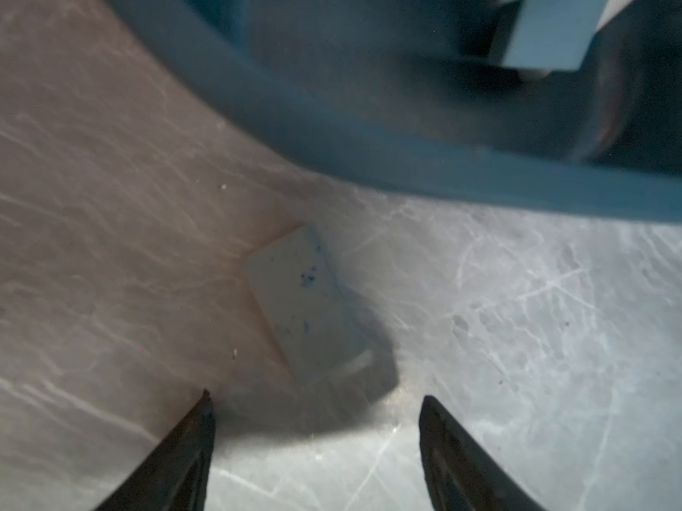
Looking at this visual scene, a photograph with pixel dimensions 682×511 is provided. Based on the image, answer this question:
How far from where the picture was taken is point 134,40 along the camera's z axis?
0.080 metres

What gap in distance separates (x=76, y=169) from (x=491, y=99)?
135mm

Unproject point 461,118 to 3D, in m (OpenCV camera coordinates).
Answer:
(0.040, -0.044, 0.100)

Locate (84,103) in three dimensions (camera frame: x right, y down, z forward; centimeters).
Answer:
(-7.7, -4.3, 7.9)

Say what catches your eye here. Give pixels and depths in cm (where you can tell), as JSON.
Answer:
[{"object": "grey marble-patterned tabletop", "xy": [52, 265], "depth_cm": 8.1}, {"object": "dark teal-blue plastic storage box", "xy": [362, 154]}]

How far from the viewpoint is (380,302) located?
0.105 meters

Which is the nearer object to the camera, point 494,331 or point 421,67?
point 421,67

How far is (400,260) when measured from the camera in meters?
0.105

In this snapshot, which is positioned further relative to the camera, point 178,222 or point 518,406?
point 518,406

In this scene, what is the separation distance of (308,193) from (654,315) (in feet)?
0.505

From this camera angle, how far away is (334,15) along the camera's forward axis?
88 millimetres

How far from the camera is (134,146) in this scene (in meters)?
0.083

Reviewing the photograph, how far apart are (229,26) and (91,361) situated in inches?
4.17

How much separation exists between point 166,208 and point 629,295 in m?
0.181

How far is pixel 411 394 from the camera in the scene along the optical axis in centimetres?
11.1

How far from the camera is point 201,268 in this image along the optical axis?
0.091m

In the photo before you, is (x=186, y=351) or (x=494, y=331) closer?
(x=186, y=351)

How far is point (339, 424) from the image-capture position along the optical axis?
10.7 centimetres
